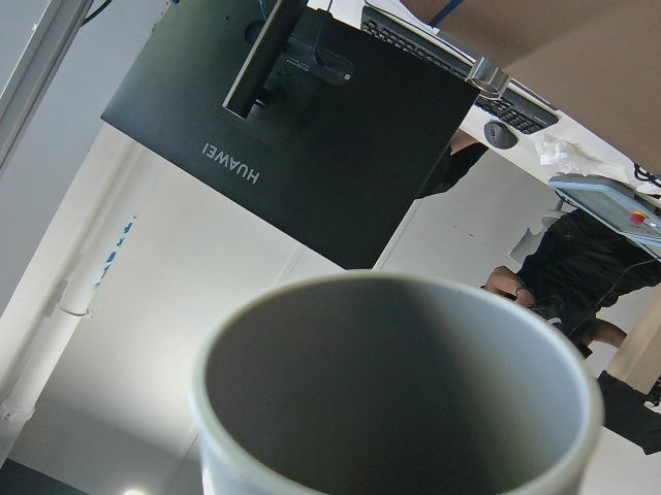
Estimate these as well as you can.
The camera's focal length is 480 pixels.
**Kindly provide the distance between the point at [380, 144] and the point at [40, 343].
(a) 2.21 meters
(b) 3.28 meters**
a

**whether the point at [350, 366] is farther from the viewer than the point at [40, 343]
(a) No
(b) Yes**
a

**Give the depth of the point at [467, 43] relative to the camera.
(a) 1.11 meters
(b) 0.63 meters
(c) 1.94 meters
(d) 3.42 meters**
b

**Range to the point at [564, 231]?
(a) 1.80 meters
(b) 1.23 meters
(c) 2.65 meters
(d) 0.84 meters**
a

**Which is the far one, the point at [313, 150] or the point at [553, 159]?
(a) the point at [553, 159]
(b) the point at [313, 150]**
a

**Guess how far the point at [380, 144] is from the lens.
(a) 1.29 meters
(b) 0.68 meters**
b

